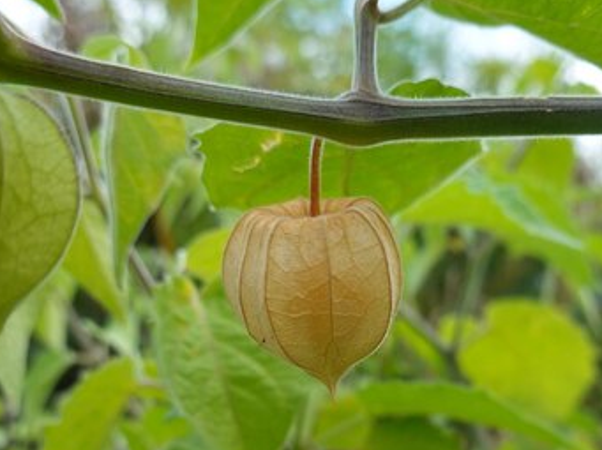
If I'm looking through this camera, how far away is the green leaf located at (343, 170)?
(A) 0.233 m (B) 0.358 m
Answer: (B) 0.358 m
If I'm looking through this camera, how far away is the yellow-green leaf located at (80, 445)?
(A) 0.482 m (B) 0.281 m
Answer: (A) 0.482 m
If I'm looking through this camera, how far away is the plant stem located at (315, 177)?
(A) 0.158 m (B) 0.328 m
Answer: (B) 0.328 m
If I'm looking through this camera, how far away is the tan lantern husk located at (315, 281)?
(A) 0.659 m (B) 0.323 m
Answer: (B) 0.323 m
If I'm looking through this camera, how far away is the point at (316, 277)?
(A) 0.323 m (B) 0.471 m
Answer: (A) 0.323 m
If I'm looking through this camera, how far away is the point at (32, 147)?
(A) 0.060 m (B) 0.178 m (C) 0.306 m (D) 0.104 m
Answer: (C) 0.306 m
